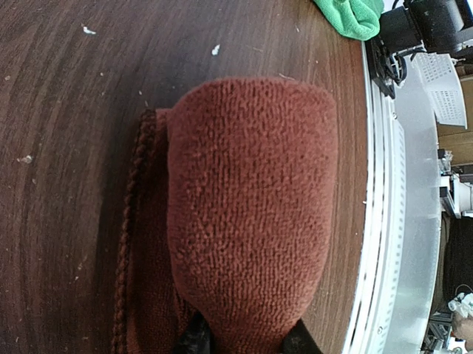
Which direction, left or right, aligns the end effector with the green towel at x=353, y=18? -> Right.
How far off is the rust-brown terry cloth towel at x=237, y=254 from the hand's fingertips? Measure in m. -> 0.046 m.
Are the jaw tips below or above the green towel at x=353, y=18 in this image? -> Below.
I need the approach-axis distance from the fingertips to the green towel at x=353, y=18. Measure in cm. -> 20.0 cm.
